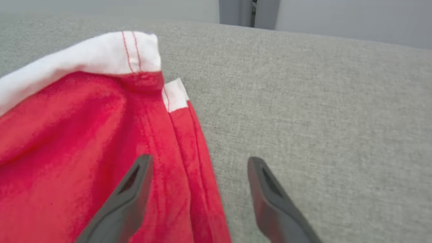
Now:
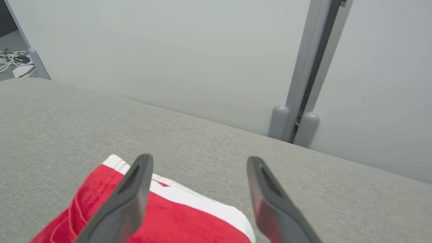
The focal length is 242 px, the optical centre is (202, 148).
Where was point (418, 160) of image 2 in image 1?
[411, 29]
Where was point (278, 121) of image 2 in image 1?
[227, 6]
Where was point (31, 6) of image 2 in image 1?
out of view
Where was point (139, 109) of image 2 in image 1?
out of view
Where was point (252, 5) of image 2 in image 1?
out of view
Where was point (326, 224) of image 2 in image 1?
[258, 145]
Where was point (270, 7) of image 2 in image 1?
out of view
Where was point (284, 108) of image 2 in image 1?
out of view
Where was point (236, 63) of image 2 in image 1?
out of view
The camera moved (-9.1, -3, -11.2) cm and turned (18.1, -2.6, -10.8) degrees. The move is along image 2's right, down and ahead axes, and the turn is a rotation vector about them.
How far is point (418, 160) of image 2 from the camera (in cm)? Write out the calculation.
Match in image 1: (411, 29)
Lens distortion: too large to triangulate
Depth by eye ~ 51.3 cm
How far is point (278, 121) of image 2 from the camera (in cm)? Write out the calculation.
Match in image 1: (227, 6)
Lens distortion: small
Without the rotation = (227, 6) rotated by (-18.1, 2.6, 10.8) degrees = (251, 101)
Shift in x = 251 - 278 = -27 px
Pixels from centre = 251 - 202 = 49 px
Depth = (focal length * move right - pixels from centre * move ahead) / shift = (242 * (-9.1) - 49 * (-11.2)) / (-27) = (-2202.2 - (-548.8)) / (-27) = -1653.4 / (-27) = 61.2 cm
